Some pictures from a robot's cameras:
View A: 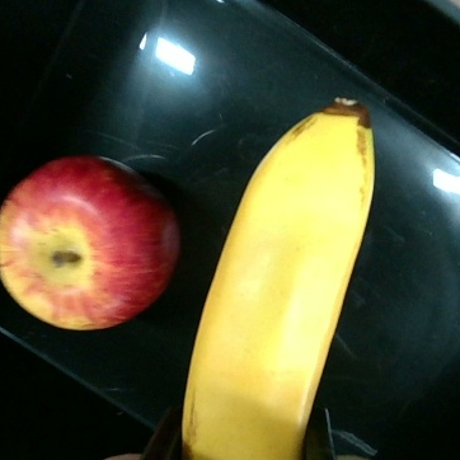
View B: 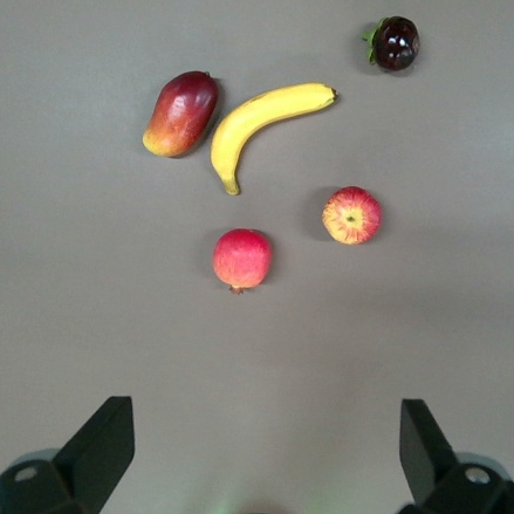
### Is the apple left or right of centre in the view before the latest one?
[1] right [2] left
2

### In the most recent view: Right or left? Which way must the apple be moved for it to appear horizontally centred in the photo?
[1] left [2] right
1

